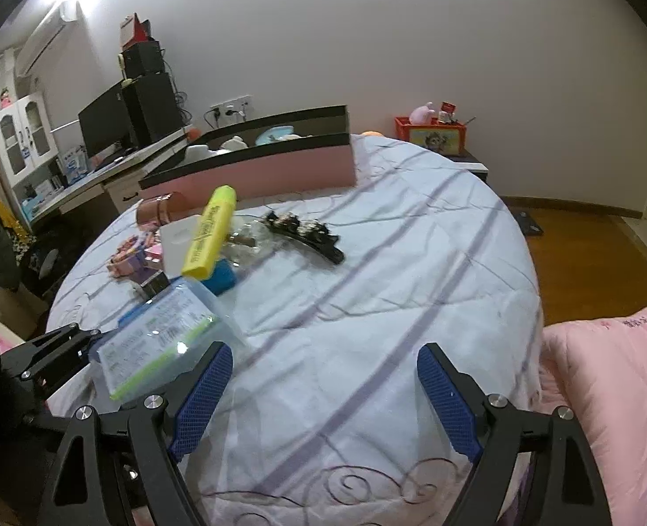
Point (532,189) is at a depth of 1.363 m.
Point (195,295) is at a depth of 0.137 m.
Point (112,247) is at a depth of 0.275 m.
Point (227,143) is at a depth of 0.339 m.
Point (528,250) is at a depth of 0.171 m.
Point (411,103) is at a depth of 1.170 m.
